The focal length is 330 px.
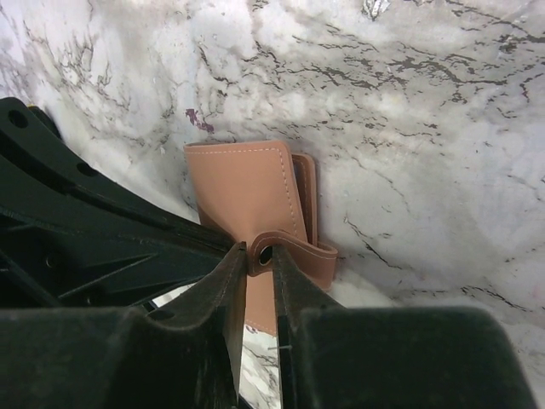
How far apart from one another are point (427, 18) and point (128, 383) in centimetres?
11.4

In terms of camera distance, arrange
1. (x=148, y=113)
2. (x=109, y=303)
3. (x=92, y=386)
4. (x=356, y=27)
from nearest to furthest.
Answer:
(x=92, y=386) → (x=356, y=27) → (x=109, y=303) → (x=148, y=113)

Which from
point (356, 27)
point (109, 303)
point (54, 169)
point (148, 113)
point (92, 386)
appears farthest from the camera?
point (148, 113)

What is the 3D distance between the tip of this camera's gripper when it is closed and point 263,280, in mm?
28

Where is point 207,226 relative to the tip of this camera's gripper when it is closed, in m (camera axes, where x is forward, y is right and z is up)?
(0.036, -0.032, 0.009)

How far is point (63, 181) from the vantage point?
5.67 inches

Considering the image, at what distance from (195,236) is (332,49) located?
0.338ft

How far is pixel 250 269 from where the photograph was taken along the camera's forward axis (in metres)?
0.150

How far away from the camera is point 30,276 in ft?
0.462

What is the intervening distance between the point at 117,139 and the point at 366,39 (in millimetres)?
219

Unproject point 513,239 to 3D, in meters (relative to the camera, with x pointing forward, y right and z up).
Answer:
(0.101, 0.073, -0.010)

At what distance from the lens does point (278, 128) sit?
0.150m

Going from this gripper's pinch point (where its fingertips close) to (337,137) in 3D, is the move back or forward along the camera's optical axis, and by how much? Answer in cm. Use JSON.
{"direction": "back", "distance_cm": 1.8}

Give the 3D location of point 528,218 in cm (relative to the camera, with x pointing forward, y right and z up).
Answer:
(9.7, 7.4, -0.3)

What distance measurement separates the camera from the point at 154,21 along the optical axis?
0.603 ft

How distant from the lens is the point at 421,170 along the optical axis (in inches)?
4.46

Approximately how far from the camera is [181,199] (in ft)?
0.745

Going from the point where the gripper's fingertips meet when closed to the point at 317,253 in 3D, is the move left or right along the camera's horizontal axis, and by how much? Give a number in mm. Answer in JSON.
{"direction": "right", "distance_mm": 24}

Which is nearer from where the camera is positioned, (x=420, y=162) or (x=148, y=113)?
(x=420, y=162)

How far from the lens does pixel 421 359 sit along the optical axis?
0.030 meters

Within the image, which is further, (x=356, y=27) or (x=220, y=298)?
(x=356, y=27)

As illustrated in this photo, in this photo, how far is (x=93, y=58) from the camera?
0.248 meters

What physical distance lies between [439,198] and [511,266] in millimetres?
30

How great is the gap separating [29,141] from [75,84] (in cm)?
18.1

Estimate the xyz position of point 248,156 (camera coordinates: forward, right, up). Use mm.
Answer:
(145, -12, 22)

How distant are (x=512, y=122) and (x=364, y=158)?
0.156 feet

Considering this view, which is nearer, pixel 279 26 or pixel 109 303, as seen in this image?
pixel 279 26
